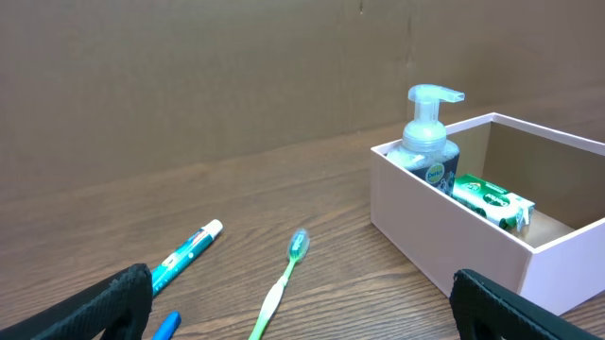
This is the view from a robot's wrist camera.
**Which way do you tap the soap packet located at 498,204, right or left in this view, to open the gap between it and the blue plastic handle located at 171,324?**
right

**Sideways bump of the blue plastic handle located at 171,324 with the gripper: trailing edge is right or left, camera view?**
right

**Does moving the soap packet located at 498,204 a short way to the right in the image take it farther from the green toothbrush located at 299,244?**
yes

